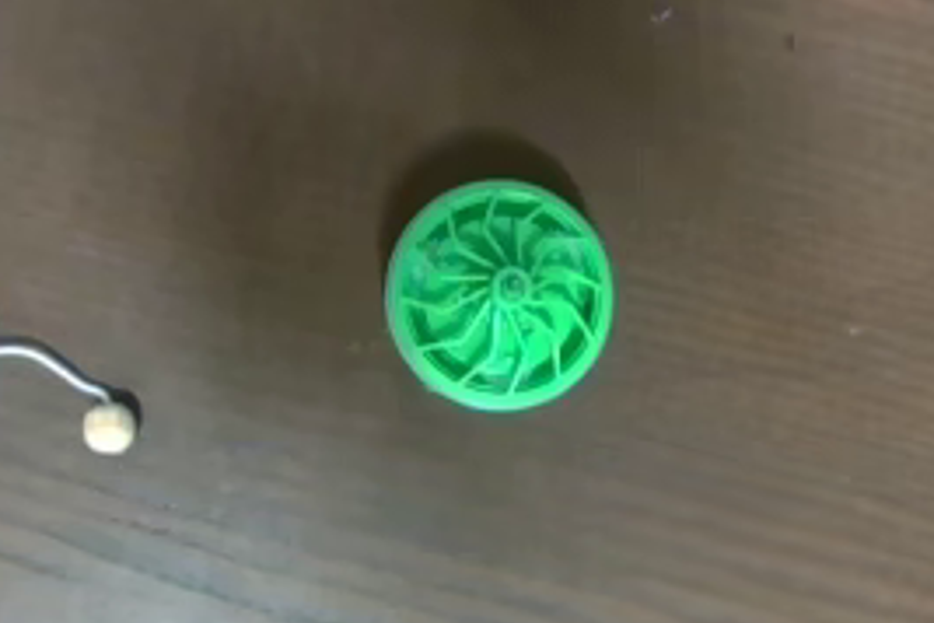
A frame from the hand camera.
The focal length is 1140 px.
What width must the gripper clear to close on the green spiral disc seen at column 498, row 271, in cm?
Approximately 5 cm.

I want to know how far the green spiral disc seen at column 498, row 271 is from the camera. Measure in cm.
About 25 cm.

